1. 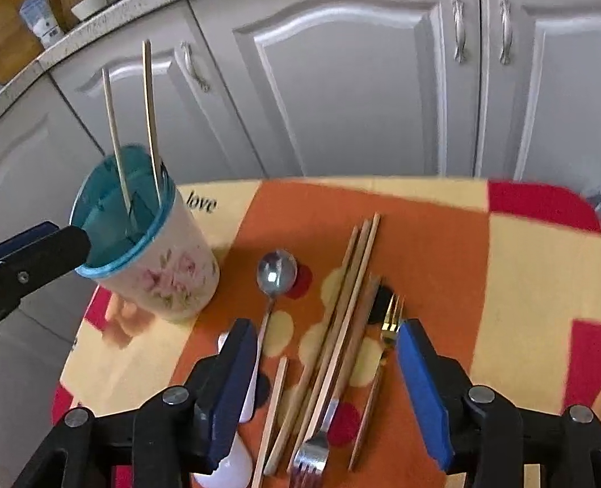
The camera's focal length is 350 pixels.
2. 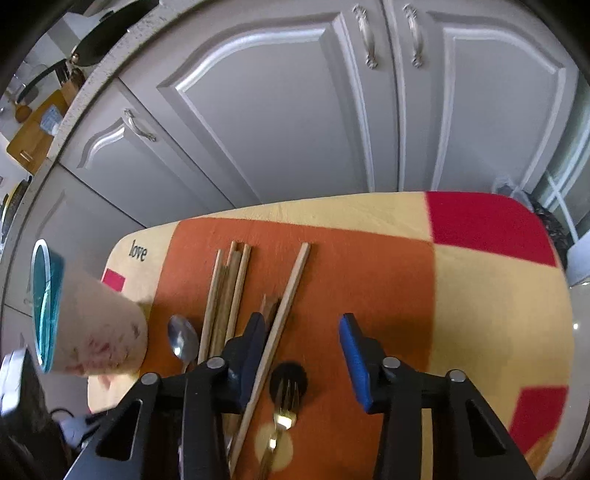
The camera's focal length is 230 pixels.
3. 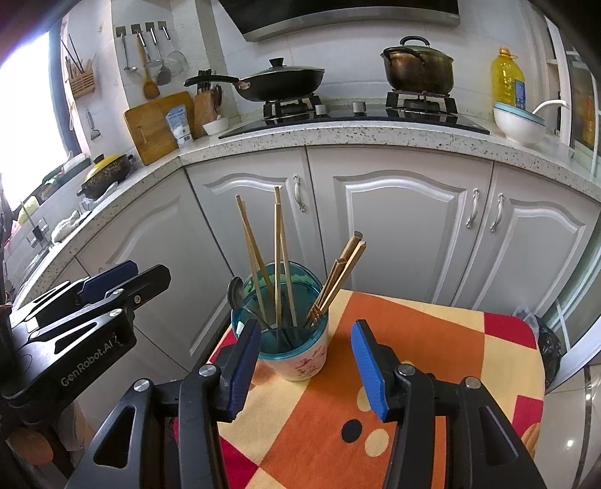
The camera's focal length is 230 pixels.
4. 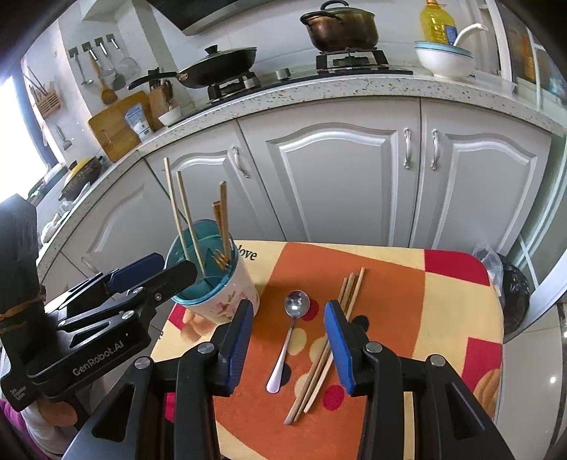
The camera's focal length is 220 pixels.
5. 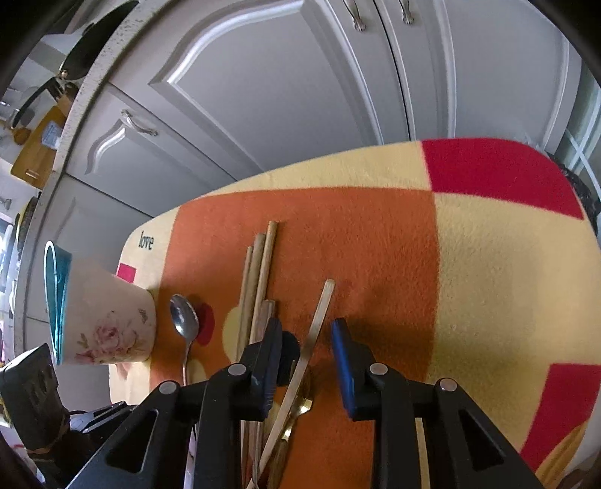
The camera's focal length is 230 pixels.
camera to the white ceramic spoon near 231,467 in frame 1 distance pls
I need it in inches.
Maybe 9.1 inches.
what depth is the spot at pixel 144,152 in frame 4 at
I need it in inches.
Its depth is about 23.8 inches.
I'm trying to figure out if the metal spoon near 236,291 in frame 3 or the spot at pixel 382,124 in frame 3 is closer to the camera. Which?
The metal spoon near 236,291 in frame 3 is closer to the camera.
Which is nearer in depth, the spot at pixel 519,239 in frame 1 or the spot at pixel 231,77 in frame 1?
The spot at pixel 519,239 in frame 1 is nearer the lens.
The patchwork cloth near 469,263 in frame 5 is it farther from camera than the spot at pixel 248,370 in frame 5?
Yep
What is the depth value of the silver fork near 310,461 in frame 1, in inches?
8.6 inches, roughly.
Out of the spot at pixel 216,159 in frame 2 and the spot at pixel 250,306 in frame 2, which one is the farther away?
The spot at pixel 216,159 in frame 2 is the more distant one.
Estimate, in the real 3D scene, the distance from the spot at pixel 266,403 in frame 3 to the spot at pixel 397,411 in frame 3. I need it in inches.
The distance is about 11.5 inches.
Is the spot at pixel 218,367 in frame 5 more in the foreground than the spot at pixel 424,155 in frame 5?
Nope
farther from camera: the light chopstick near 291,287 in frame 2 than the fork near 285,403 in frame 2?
Yep
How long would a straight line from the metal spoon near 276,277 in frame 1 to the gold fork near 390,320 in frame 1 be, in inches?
roughly 4.3 inches
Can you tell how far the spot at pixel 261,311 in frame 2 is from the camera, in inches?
Somewhere near 6.4 inches.
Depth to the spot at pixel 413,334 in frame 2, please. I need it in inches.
Roughly 5.0 inches from the viewpoint.
